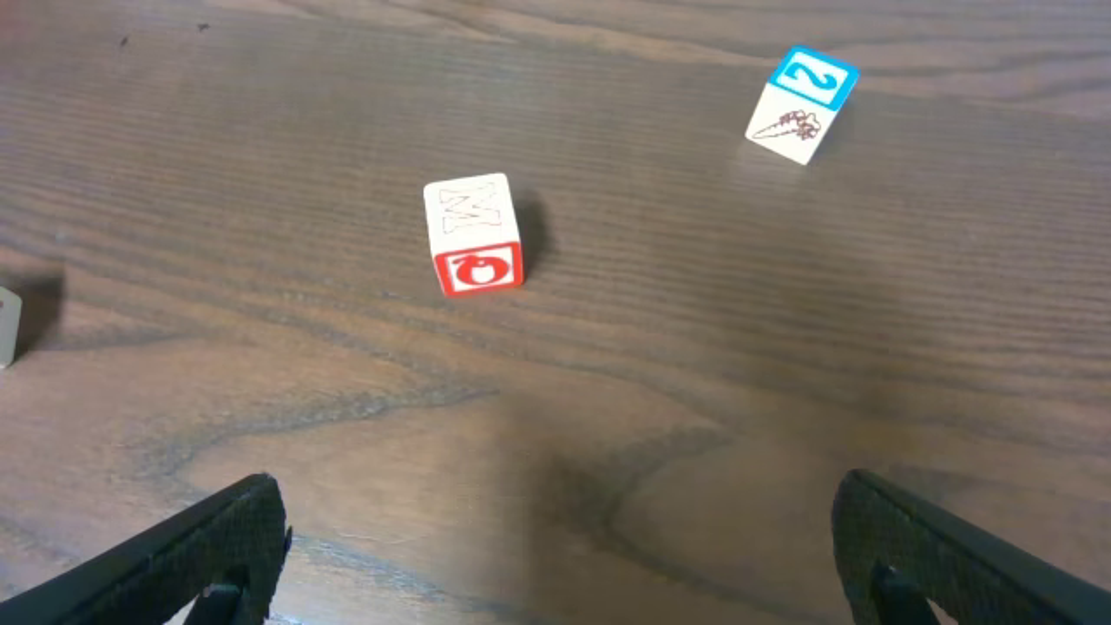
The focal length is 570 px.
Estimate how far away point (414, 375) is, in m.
0.20
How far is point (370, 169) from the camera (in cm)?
24.1
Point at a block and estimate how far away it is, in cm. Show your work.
Position in the image: (811, 84)
Opposite edges: (765, 85), (834, 119)
Size in the image = √((834 - 765)² + (119 - 85)²) = 77 px
Physical size ≈ 3.0 cm
Depth = focal length × physical size / size in the image = 570 × 3.0 / 77 = 22.2 cm
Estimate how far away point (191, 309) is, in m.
0.21
